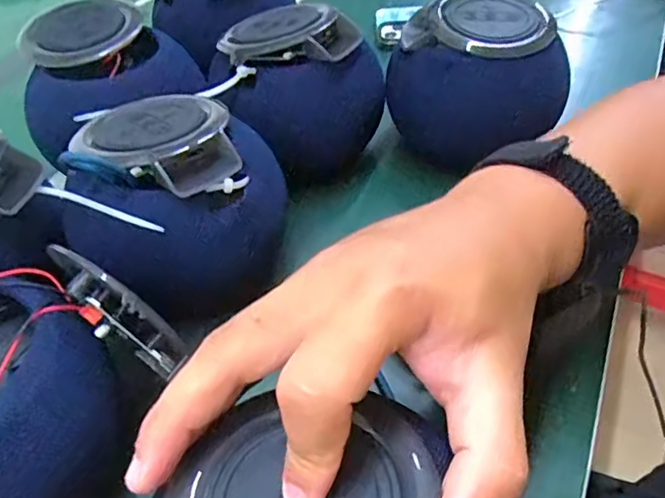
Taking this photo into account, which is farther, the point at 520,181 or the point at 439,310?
the point at 520,181

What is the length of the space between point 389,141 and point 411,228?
255 mm

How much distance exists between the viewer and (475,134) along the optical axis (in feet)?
1.410

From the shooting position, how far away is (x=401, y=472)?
19.5cm

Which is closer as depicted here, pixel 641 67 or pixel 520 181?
pixel 520 181

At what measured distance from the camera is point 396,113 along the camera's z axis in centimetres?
45.2

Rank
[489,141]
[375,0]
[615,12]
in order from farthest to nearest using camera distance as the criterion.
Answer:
1. [375,0]
2. [615,12]
3. [489,141]

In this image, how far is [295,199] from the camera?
0.439 m

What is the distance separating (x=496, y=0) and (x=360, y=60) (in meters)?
0.107

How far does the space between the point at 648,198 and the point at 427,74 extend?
0.168 meters

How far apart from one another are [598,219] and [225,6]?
357 millimetres

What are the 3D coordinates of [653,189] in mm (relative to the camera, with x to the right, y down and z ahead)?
(191, -35, 346)

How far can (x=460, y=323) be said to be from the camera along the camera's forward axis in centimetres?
19.8

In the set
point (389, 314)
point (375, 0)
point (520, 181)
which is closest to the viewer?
point (389, 314)

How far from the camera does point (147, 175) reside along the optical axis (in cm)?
31.4

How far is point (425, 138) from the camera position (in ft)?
1.486

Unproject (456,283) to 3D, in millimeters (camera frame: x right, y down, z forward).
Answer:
(43, 12, 199)

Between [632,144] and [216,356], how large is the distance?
0.273 meters

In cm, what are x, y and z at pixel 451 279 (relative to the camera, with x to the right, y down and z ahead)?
(4.1, 1.0, 19.9)

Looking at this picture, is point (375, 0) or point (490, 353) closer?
point (490, 353)

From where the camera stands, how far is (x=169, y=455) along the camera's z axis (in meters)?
0.192

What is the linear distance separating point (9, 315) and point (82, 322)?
36mm

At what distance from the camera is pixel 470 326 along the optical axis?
0.654 ft
